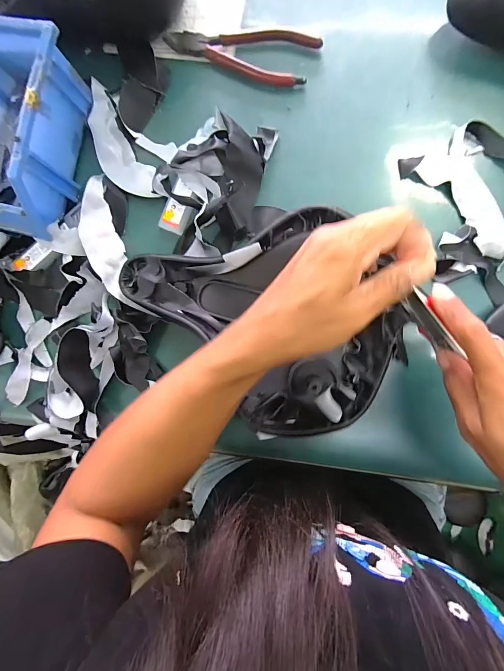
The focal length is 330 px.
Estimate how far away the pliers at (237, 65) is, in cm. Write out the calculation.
Opposite edges: (162, 37), (322, 47)
Real size across the view ≈ 16.2 cm
Apparent size = √((322 - 162)² + (47 - 37)²) = 160 px
Distance = focal length · real size / apparent size = 330 · 16.2 / 160 = 33.4 cm
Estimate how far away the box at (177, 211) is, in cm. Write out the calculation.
Opposite edges: (180, 179), (161, 228)
Real size across the view ≈ 5.4 cm
Apparent size = √((180 - 161)² + (228 - 179)²) = 53 px
Distance = focal length · real size / apparent size = 330 · 5.4 / 53 = 33.6 cm
